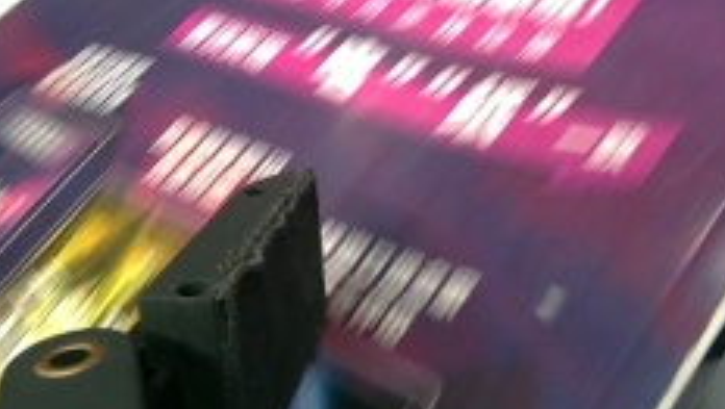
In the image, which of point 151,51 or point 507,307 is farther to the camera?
point 151,51

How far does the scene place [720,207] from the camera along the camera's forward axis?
0.08 meters

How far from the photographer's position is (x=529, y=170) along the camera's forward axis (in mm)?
91

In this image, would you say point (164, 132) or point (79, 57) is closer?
point (164, 132)

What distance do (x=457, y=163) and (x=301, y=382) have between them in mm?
36

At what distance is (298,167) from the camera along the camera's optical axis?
111 millimetres

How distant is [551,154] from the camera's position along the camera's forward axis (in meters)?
0.09

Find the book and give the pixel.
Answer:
(489, 88)

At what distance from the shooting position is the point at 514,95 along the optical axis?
0.329 feet

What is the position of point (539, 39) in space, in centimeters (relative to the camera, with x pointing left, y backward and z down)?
(-2.9, -10.7, -2.7)

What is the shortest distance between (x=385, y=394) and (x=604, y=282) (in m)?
0.03

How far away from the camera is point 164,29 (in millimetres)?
163

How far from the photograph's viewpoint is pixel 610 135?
0.292 ft

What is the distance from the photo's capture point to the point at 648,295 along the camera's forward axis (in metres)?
0.07

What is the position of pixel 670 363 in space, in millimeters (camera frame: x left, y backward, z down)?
(-34, -70, 18)

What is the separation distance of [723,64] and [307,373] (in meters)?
0.07

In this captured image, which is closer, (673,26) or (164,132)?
(673,26)
